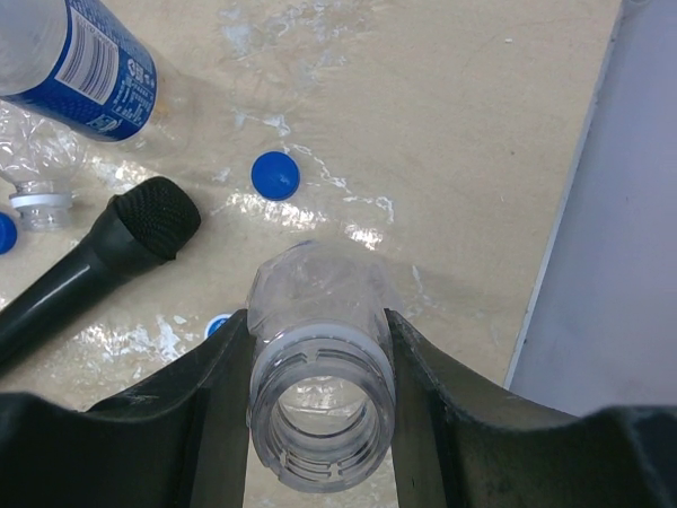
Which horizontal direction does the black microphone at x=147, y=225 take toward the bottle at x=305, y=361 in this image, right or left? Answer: Right.
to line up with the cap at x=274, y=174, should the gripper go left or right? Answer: Left.
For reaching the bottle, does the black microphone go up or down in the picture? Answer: Down.
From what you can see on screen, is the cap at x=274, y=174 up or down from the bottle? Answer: Up.
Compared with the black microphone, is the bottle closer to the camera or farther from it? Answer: Closer.
